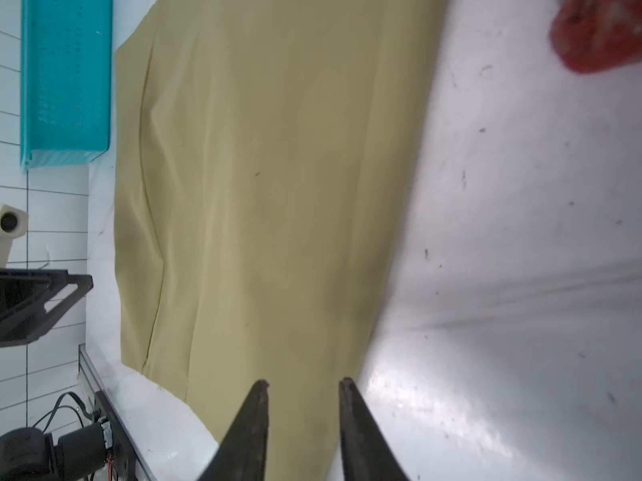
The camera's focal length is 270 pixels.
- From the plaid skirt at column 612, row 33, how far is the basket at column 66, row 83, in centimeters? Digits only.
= 58.9
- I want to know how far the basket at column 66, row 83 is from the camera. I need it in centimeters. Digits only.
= 38.7
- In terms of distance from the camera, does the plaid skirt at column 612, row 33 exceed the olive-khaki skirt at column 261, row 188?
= No.
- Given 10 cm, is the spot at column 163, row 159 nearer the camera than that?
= No.
